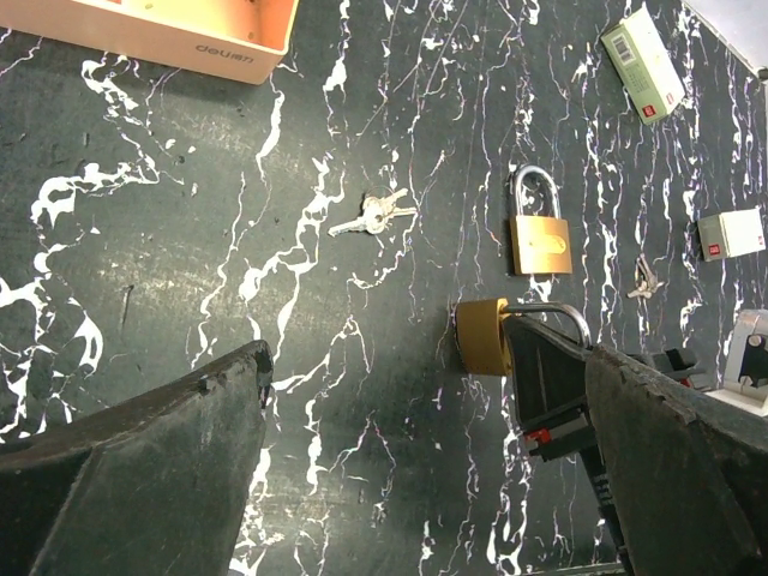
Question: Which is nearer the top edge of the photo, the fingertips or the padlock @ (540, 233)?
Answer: the padlock @ (540, 233)

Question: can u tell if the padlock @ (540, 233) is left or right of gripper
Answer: right

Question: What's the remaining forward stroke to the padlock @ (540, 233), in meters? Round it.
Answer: 0.25

